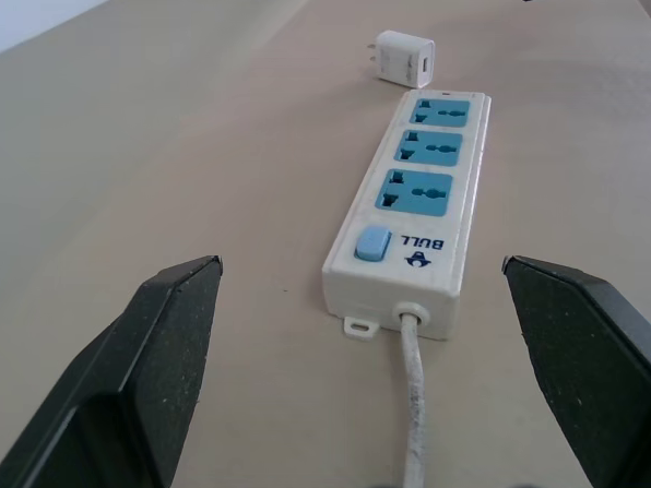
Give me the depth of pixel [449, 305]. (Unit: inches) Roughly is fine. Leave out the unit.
7
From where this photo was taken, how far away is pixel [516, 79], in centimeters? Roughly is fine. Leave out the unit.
35
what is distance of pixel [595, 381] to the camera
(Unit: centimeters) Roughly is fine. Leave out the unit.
7
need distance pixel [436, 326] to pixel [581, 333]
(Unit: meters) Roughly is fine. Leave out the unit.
0.11
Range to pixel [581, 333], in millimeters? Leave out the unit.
73
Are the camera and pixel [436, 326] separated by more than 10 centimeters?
Yes.
